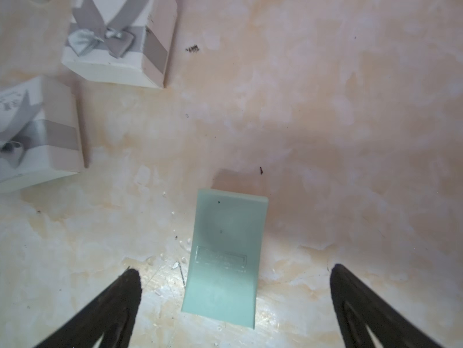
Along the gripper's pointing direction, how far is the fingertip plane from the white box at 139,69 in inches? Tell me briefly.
3.8 in more.

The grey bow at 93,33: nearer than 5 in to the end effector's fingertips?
No

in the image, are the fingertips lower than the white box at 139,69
Yes.

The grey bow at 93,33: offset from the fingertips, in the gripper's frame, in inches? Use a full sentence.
It's 4.4 in to the left, 4.2 in up and 4.5 in forward.

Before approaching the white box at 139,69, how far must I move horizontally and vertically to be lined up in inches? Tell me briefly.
Shift 2.9 in to the left and 3.3 in up.

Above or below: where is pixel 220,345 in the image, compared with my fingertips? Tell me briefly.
Pixel 220,345 appears below the fingertips in the image.

